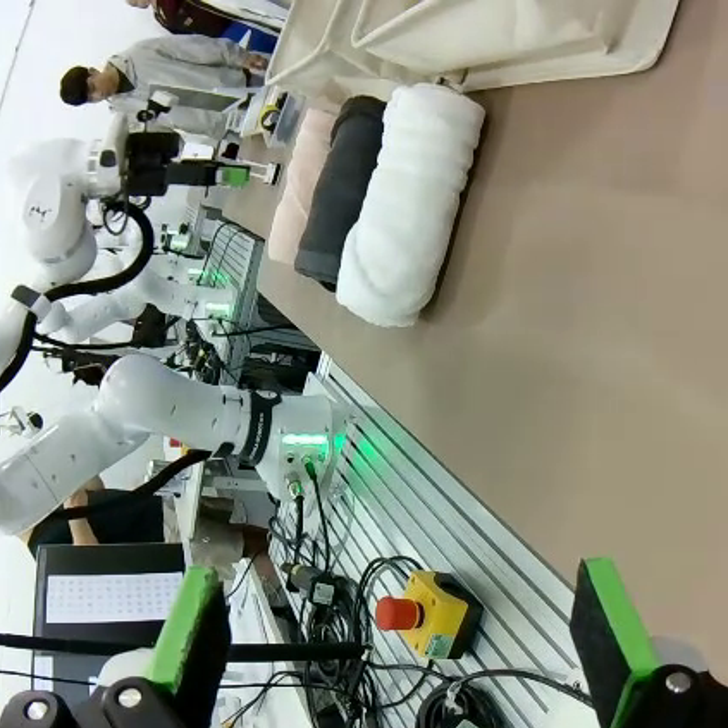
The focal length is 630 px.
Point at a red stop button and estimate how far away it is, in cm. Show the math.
Location: (410, 613)
Opposite edges: (376, 613), (424, 613)
Apparent size = 424 - 376 = 48 px
True size ≈ 5.2 cm
Depth = focal length · true size / apparent size = 630 · 5.2 / 48 = 68.2 cm
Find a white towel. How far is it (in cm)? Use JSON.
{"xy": [413, 209], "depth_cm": 49.4}
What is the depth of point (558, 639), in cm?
56.3
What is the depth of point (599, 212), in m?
0.377
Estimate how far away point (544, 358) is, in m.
0.413
